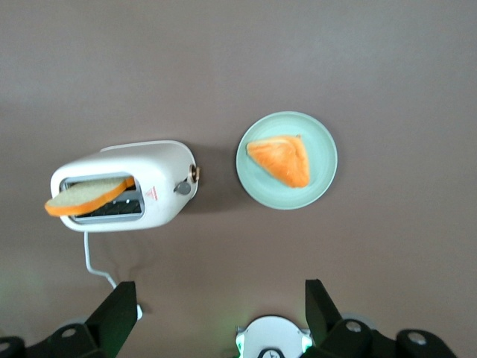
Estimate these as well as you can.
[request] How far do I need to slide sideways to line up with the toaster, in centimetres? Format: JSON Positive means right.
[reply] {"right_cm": -12.2}
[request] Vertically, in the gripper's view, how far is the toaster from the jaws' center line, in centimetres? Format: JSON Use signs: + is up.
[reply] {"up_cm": 2.9}
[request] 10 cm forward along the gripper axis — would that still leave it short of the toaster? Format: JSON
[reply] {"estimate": true}
